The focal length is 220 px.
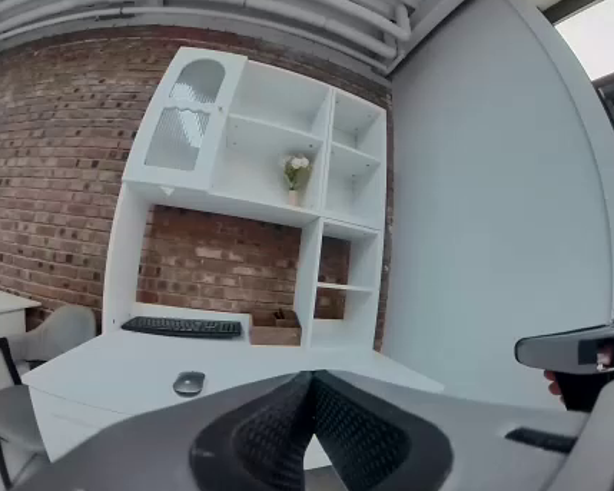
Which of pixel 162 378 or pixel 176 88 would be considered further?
pixel 176 88

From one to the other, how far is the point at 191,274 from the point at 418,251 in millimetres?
1165

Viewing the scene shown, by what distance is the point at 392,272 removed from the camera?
1264 millimetres

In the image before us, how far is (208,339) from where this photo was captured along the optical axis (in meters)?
0.708

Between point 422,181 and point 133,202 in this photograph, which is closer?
point 133,202

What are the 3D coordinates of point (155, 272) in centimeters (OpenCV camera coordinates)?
(-68.7, 11.2, 86.1)

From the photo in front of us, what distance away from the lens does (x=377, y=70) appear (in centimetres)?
151.6

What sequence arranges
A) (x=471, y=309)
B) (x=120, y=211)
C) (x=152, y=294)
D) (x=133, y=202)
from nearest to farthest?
(x=120, y=211) < (x=133, y=202) < (x=471, y=309) < (x=152, y=294)

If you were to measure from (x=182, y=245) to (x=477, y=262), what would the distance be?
51.70 inches

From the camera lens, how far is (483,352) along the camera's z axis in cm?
66.9

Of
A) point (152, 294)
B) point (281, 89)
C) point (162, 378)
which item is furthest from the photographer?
point (281, 89)

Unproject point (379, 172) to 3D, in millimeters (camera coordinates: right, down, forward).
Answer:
(337, -344, 964)

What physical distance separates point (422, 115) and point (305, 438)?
5.401ft

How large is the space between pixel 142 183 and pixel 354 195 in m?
0.960

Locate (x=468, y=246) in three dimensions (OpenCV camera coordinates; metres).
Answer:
(0.728, -0.006, 0.846)

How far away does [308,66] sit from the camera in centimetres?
129.7

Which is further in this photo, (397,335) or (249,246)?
(397,335)

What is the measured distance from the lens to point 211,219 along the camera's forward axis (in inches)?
38.33

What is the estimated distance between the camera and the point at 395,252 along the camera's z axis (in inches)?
50.02

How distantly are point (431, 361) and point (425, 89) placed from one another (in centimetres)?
165.9

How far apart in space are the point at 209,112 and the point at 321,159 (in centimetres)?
46.3

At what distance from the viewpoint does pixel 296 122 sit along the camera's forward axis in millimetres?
1106

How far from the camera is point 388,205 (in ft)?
4.417
